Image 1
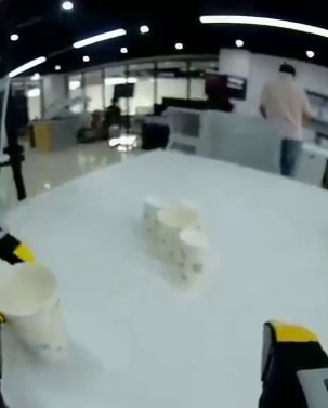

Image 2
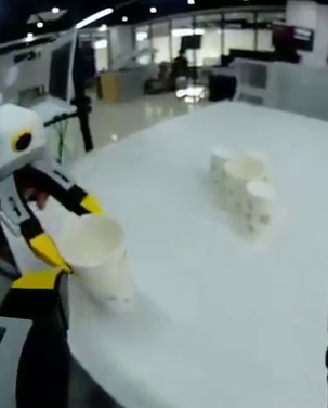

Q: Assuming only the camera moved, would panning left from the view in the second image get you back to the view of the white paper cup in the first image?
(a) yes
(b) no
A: (b) no
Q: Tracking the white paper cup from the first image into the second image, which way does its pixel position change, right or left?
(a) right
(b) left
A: (a) right
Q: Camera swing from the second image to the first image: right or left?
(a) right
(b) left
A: (a) right
